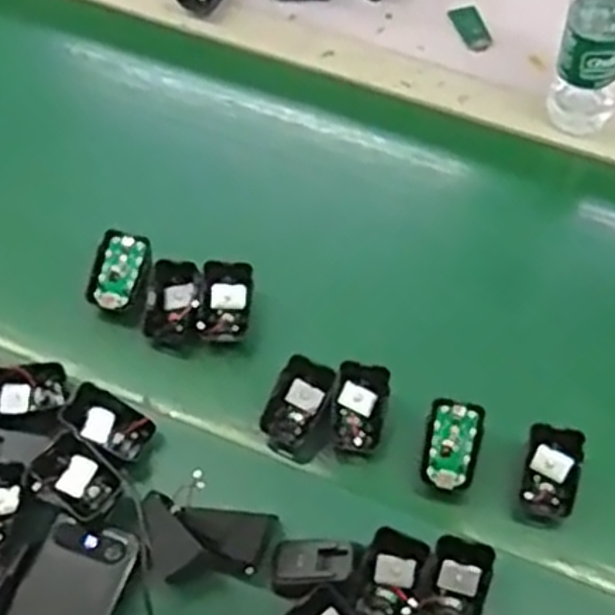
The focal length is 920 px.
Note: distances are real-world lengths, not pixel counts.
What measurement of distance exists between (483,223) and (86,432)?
1.353ft

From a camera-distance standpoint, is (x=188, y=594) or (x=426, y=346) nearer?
(x=188, y=594)

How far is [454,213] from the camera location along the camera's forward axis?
2.914 feet

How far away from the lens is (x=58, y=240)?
34.01 inches

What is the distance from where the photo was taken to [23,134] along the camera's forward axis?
3.022 feet

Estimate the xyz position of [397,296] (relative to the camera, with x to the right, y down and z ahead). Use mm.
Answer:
(84, -10, 867)

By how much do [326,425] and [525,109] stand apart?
1.331 ft

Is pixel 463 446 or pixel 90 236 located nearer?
pixel 463 446

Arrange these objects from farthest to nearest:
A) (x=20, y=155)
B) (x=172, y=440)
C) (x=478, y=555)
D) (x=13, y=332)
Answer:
1. (x=20, y=155)
2. (x=13, y=332)
3. (x=172, y=440)
4. (x=478, y=555)

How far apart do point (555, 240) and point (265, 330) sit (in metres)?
0.285

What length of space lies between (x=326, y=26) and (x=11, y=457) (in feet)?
1.834

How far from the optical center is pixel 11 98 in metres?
0.946

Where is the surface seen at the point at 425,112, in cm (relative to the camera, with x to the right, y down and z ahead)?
(11.9, -19.6, 94.2)

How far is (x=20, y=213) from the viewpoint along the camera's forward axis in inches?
34.81

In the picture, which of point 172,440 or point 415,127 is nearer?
point 172,440

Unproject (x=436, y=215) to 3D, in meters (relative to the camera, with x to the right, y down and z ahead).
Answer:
(0.124, -0.088, 0.888)

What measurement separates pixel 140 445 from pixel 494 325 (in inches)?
13.51

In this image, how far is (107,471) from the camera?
705 mm

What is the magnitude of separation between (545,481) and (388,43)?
51.3cm

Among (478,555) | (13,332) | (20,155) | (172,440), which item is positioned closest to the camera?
(478,555)

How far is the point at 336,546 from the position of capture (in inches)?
26.14

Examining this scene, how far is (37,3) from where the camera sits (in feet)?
3.379

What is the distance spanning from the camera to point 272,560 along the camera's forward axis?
0.679 meters
